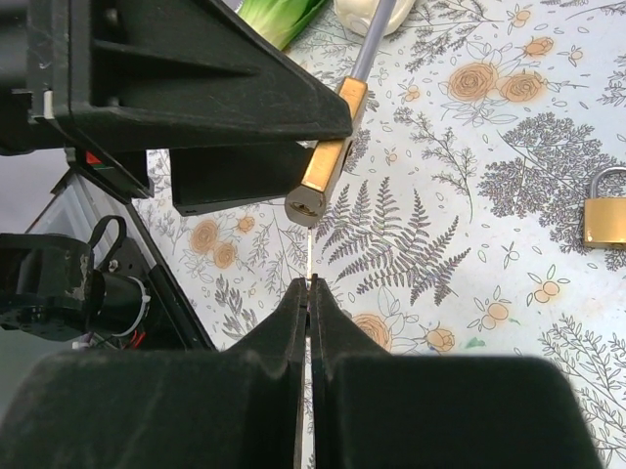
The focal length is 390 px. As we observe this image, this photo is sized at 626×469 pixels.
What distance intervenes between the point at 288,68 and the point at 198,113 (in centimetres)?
3.4

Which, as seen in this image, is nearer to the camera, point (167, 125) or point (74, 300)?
point (167, 125)

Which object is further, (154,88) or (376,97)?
(376,97)

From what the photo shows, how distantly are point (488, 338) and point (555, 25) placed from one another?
0.852 feet

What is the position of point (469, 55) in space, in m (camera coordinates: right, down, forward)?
(0.140, -0.164, 0.340)

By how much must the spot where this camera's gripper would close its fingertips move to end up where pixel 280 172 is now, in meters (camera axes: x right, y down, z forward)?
(-0.015, -0.051, 0.037)

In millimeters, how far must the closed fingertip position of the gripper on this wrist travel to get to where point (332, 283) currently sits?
183

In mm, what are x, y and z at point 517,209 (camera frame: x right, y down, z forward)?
(150, -21, 279)

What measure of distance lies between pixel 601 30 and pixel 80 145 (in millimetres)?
366

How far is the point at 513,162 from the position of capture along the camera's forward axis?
0.29 metres

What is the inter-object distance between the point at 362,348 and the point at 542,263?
0.23 meters

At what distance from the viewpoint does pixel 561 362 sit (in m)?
0.24

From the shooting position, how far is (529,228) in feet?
0.89

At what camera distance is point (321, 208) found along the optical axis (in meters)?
0.15

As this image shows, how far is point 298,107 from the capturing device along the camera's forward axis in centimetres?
12.6

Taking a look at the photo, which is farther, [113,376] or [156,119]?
[156,119]

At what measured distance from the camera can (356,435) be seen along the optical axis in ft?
0.10

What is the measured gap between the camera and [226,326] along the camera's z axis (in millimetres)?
367

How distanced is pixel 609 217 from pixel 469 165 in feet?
0.33

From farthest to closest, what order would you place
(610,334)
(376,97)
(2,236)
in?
(376,97) → (2,236) → (610,334)

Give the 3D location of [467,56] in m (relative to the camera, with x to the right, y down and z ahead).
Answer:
(0.137, -0.163, 0.340)

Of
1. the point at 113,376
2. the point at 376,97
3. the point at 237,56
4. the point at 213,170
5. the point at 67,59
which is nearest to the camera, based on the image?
the point at 113,376

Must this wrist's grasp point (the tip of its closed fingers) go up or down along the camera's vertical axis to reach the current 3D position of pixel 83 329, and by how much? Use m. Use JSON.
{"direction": "down", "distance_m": 0.065}

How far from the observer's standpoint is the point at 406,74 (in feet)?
1.20

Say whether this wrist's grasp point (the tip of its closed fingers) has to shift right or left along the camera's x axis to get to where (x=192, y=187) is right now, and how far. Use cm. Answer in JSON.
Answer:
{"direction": "left", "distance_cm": 5.8}

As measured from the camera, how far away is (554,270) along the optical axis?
0.26 m

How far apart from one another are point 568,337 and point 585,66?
20.5 centimetres
